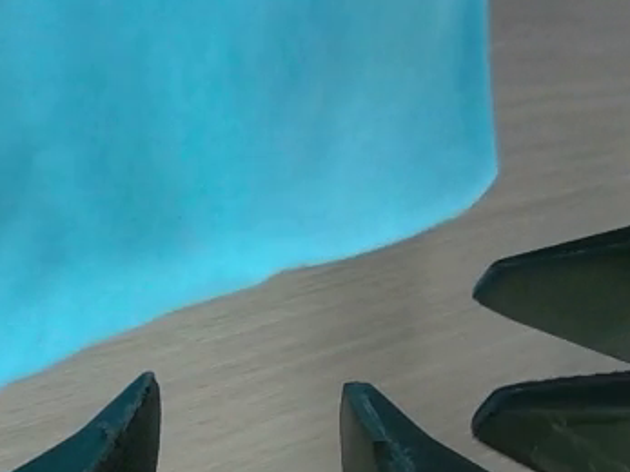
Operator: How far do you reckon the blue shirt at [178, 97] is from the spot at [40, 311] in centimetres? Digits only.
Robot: 7.6
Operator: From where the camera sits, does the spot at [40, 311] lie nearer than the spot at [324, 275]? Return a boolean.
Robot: True
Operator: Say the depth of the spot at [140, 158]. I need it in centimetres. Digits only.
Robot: 20.9
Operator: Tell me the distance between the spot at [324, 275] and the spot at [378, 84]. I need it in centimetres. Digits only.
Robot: 8.8
